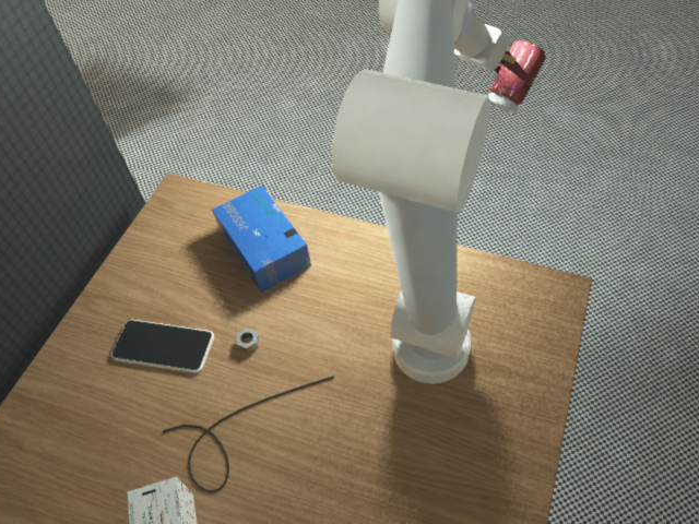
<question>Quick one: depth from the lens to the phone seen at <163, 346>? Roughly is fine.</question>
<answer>102 centimeters</answer>
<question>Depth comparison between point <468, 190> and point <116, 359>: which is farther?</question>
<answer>Point <116, 359></answer>
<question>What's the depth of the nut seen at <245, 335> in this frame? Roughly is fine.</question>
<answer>102 centimeters</answer>
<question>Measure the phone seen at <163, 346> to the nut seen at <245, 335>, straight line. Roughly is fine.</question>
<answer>13 centimeters</answer>
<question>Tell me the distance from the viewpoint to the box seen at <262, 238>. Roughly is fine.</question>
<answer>106 centimeters</answer>
